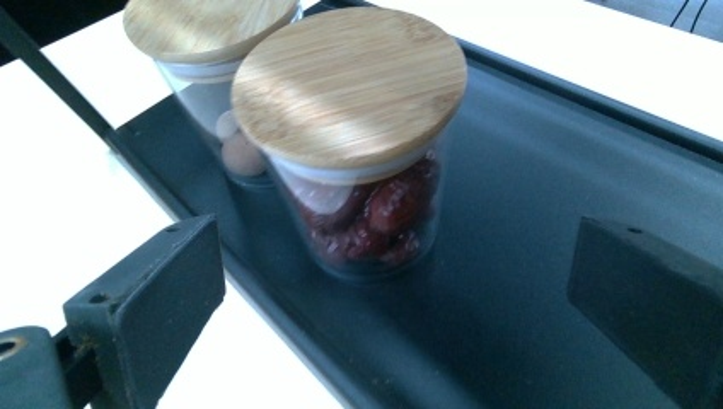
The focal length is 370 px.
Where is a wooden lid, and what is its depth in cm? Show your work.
Pixel: (350, 80)
Endpoints: (232, 87), (464, 87)
Size in the image = 464 − 232 = 232 px
True size ≈ 6.5 cm
Depth = focal length × true size ÷ size in the image = 370 × 6.5 ÷ 232 = 10.4 cm
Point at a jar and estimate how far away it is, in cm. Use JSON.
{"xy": [196, 34], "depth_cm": 12.7}
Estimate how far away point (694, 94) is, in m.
0.222
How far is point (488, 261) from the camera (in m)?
0.163
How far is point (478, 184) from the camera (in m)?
0.186
